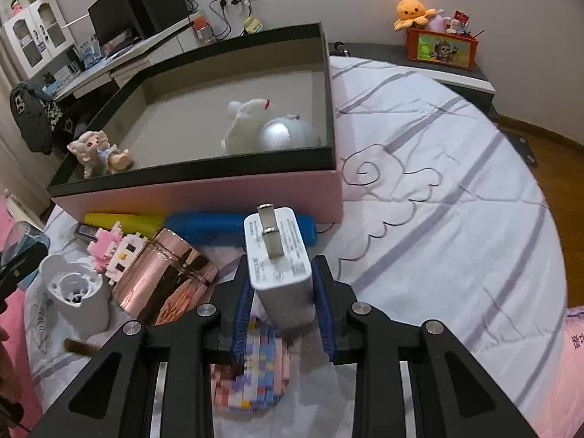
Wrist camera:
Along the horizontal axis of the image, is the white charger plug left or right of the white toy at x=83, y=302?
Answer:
right
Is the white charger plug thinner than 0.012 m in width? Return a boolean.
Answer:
false
